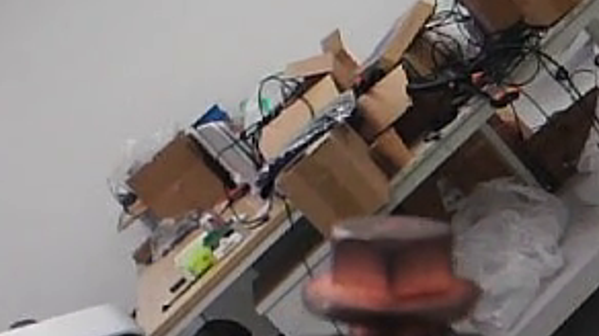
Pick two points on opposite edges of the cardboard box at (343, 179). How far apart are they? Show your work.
Physical size ≈ 21.9 cm
Endpoints: (304, 213), (371, 156)
Size in pixels = √((371 − 304)² + (213 − 156)²) = 88 px
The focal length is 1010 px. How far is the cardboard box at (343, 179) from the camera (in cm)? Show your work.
Distance from the camera = focal length × physical size / size in pixels = 1010 × 21.9 / 88 = 251.4 cm
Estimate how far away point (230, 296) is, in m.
3.199
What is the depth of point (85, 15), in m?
3.836
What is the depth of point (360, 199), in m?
2.416
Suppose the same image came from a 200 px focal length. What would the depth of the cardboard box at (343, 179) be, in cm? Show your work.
Distance from the camera = focal length × physical size / size in pixels = 200 × 21.9 / 88 = 49.8 cm
